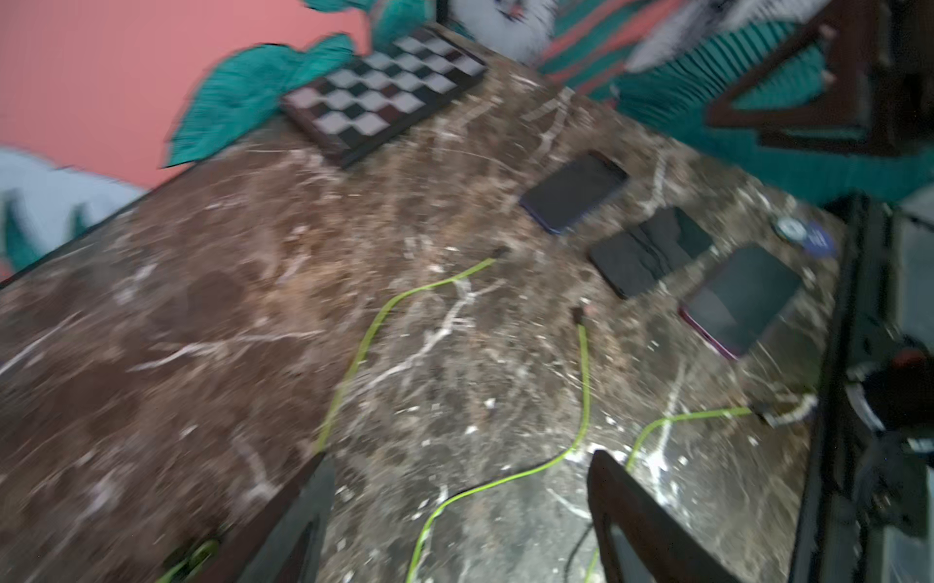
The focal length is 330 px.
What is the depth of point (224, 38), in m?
0.407
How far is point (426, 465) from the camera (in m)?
0.277
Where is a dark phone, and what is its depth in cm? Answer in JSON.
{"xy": [588, 179], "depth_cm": 43.5}
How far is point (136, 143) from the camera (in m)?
0.388
